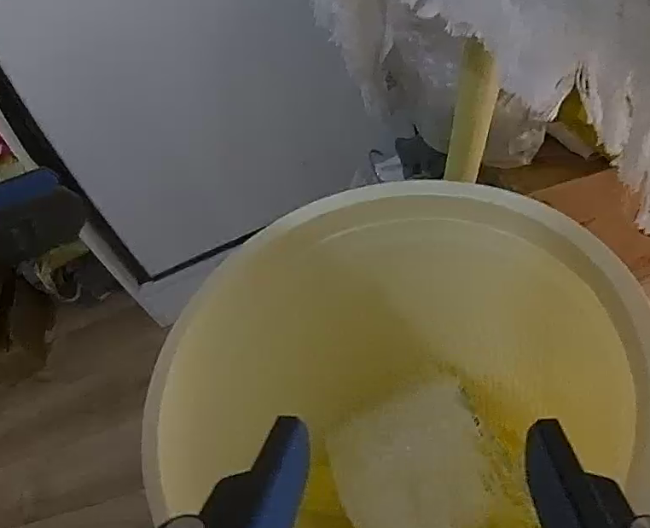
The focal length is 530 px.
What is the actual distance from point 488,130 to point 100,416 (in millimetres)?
918

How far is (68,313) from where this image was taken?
3.966 feet

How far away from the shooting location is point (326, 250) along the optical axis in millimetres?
285

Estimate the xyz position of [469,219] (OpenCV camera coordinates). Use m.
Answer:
(0.072, -0.023, 0.256)

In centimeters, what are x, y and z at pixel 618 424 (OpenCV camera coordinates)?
(11.5, 6.4, 17.8)

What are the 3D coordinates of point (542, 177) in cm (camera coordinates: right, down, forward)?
(27.6, -11.4, 62.5)

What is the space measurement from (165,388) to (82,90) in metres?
0.612

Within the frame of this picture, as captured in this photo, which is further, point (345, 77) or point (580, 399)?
point (345, 77)

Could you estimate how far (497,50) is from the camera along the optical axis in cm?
26.3

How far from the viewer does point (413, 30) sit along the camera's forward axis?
0.608 metres

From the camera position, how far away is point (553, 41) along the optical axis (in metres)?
0.209

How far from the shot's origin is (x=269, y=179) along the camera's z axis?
0.886 meters

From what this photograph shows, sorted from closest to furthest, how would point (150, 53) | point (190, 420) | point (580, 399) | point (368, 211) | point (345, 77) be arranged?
point (580, 399)
point (190, 420)
point (368, 211)
point (150, 53)
point (345, 77)

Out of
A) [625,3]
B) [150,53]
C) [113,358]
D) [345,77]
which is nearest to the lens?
[625,3]

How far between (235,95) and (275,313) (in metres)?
0.555

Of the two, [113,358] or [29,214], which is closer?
[29,214]

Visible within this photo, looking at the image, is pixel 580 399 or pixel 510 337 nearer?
pixel 580 399

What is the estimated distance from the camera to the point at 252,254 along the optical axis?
0.274 m

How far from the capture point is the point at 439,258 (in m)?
0.274

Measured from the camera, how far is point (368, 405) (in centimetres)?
33.8

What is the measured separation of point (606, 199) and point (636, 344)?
545 millimetres

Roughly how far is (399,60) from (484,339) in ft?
1.644

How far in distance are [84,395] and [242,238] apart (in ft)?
1.670
